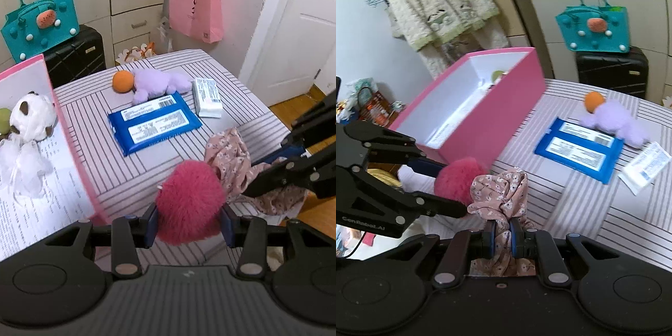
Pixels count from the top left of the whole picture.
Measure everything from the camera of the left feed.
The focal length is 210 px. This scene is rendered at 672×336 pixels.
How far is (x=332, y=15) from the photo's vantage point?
0.70 metres

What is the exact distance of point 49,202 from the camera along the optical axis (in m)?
0.26

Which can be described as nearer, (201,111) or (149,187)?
(149,187)

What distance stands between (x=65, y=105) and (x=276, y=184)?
367 mm

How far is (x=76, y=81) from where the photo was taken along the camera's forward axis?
1.264 feet

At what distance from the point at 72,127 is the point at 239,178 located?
284 mm

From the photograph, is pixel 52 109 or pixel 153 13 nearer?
pixel 52 109

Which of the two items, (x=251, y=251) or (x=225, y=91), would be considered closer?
(x=251, y=251)

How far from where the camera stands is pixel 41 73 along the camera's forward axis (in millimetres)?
282

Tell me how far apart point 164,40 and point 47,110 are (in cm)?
105.4

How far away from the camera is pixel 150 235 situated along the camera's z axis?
11.8 centimetres

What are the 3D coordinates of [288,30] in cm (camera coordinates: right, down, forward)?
(54.7, -64.1, 71.2)

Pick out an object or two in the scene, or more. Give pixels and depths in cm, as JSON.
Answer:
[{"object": "pink pompom", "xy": [189, 200], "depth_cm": 14.4}]

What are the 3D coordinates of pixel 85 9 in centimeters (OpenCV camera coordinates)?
(-42.5, -75.4, 76.1)

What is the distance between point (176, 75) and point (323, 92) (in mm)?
1619

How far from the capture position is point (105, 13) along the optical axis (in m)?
0.85

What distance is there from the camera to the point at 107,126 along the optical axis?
33.4 cm

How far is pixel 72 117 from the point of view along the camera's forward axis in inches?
13.33
